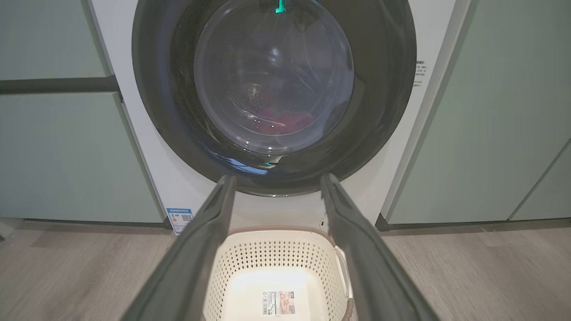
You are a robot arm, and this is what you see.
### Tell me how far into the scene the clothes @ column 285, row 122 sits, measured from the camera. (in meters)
0.474 meters

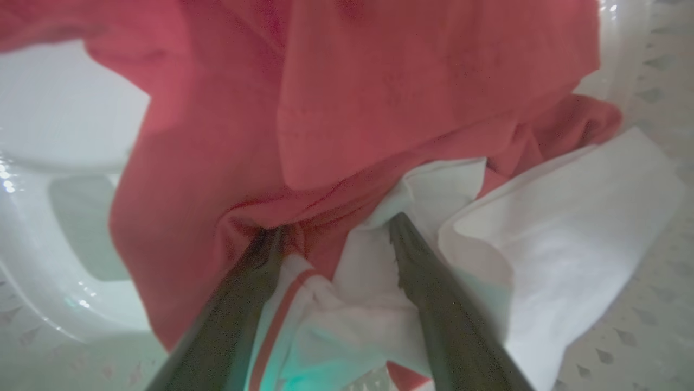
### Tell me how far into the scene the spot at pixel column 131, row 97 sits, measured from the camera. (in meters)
0.088 meters

